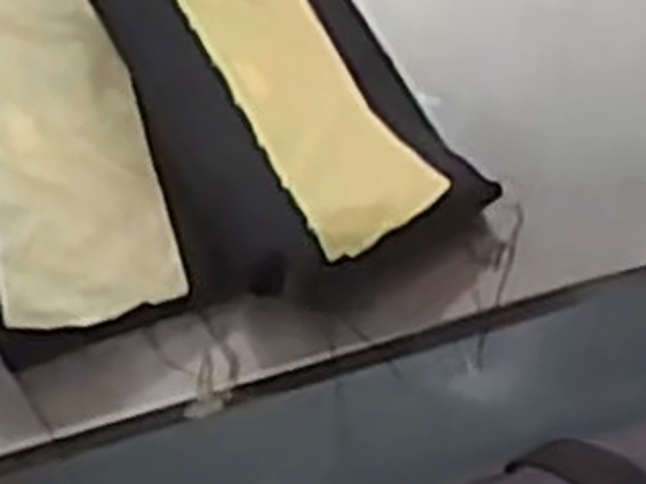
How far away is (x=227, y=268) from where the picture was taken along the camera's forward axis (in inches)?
27.98

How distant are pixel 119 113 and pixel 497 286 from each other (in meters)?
0.23

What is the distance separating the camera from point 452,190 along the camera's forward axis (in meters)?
0.70

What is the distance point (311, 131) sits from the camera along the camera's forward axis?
0.71 metres

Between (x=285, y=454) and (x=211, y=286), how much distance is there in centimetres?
47.8

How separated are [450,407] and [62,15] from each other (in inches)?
21.69

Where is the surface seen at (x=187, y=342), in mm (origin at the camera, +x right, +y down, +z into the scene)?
(-69, 51, 705)

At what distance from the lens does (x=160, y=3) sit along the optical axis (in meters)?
0.76

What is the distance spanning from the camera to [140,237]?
717 mm

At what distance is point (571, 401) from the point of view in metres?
1.20

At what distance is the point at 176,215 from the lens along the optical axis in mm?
735

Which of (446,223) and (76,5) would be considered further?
(76,5)

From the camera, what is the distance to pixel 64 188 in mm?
732

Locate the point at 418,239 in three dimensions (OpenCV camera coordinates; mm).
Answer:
(50, -1, 702)

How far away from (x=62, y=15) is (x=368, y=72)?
7.08 inches

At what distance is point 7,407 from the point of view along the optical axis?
2.277 feet

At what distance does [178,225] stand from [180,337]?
6.2 cm

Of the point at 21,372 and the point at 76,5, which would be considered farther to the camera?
the point at 76,5

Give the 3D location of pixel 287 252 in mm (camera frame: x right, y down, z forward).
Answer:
(-18, 5, 690)

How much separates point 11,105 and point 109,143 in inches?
2.19
